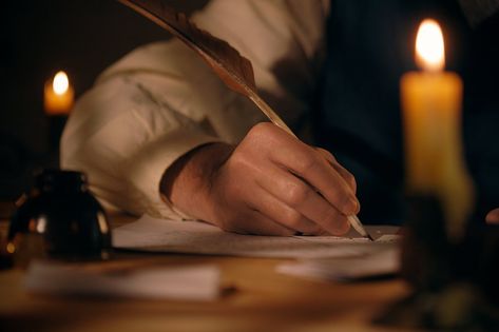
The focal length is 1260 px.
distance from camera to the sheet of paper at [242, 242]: 36.1 in
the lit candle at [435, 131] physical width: 1.1 in
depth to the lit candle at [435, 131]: 24.1 in
